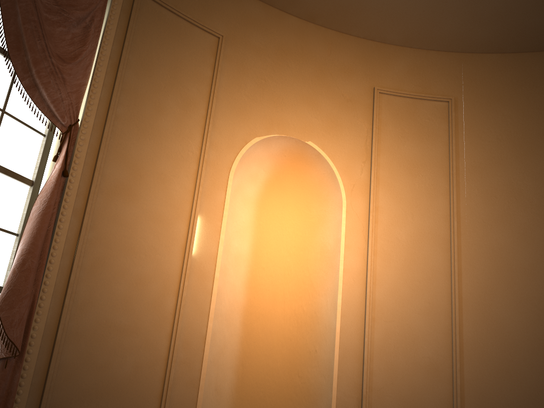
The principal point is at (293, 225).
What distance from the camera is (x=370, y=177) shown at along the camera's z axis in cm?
381

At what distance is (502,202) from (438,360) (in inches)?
54.0

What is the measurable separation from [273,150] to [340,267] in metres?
1.09

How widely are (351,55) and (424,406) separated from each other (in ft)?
9.49

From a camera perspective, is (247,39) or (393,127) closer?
(247,39)

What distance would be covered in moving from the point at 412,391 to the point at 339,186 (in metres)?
1.61

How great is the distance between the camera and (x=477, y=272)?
364cm

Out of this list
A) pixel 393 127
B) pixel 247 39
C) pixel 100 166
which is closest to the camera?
pixel 100 166

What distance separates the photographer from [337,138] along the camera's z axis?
12.6 ft

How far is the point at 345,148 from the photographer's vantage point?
3.82m

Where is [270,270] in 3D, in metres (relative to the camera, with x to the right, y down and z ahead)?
(-0.19, 0.36, 3.82)

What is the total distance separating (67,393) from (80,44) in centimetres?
198

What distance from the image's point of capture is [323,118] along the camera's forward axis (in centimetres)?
384

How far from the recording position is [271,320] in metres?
3.71

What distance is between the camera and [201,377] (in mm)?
2940

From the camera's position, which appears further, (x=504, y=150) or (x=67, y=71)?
(x=504, y=150)

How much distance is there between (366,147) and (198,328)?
197 cm

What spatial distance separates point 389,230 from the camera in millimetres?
3702

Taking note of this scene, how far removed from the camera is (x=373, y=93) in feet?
13.3

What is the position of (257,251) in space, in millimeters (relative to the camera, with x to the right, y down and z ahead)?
(-295, 205, 3817)

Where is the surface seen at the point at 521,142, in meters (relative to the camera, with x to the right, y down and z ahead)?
(1.90, -0.70, 3.92)

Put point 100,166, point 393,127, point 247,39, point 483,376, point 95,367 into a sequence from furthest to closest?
point 393,127 → point 247,39 → point 483,376 → point 100,166 → point 95,367

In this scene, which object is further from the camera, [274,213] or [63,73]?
[274,213]
